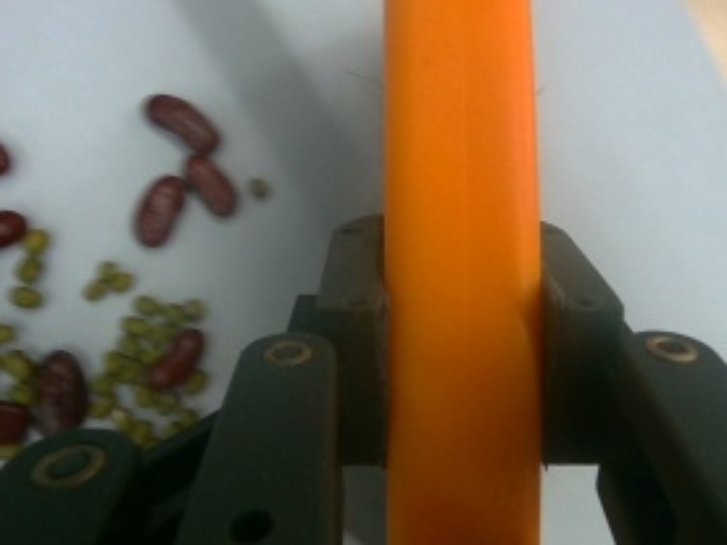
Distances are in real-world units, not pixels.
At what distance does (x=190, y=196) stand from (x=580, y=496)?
0.441 ft

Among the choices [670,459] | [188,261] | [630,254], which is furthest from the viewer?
[630,254]

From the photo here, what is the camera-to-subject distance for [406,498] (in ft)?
0.237

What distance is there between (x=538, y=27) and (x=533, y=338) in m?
0.138

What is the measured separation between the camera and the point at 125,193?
0.125 meters

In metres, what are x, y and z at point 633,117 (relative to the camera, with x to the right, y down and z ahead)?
(0.091, -0.052, 0.186)

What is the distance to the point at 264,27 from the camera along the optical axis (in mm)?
141

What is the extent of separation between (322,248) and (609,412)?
0.084 m

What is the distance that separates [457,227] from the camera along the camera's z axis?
0.068 metres

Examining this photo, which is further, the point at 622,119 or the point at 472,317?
the point at 622,119

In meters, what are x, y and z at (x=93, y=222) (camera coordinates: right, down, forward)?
(-0.056, -0.010, 0.122)

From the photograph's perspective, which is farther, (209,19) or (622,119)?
(622,119)

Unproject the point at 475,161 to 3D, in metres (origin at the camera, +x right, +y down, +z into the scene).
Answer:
(0.014, -0.013, 0.069)

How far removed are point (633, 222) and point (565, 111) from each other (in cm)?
4.3

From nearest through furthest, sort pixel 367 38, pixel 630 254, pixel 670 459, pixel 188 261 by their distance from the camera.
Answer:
1. pixel 670 459
2. pixel 188 261
3. pixel 367 38
4. pixel 630 254

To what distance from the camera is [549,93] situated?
0.173 m

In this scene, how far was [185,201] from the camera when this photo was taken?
129mm

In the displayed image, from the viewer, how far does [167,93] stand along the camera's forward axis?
13.1cm

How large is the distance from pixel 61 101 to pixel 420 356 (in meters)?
0.099

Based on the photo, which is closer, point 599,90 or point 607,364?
point 607,364

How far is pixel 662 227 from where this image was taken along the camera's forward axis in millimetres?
186

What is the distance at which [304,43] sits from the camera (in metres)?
0.144

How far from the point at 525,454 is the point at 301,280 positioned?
3.07 inches
